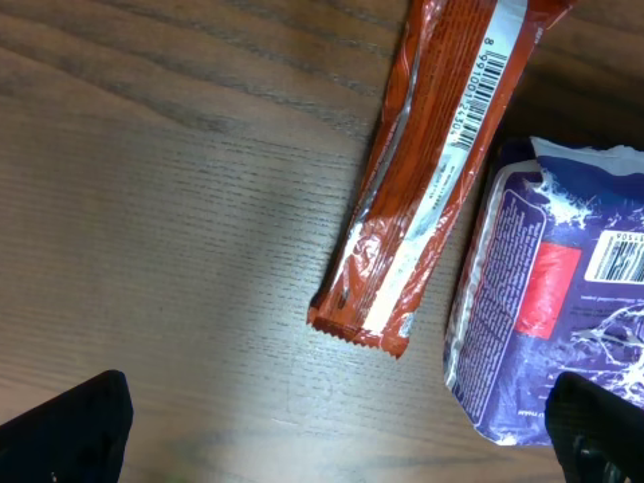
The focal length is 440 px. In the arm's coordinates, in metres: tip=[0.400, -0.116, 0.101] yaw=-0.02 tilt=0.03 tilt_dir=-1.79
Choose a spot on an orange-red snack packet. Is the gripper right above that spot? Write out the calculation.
Orange-red snack packet: at (470, 38)
Where the gripper would land: (338, 197)
Offset right in the image ~ 0.041 m
Offset up in the image ~ 0.067 m
Image right, in the arm's axes = (cos(yaw), sin(yaw)) = (cos(-0.02), sin(-0.02)) = (1.000, -0.020)
Image up, in the arm's axes = (-sin(yaw), cos(yaw)) = (0.020, 1.000)
Move = offset right * image right + offset up * image up = 0.041 * (1.000, -0.020) + 0.067 * (0.020, 1.000) = (0.042, 0.066) m
Goal = tip + move = (0.400, -0.116) + (0.042, 0.066) = (0.442, -0.050) m
Distance to move = sqrt(0.042**2 + 0.066**2) = 0.078 m
Lined up (within 0.02 m)? 0.078 >= 0.02, so no
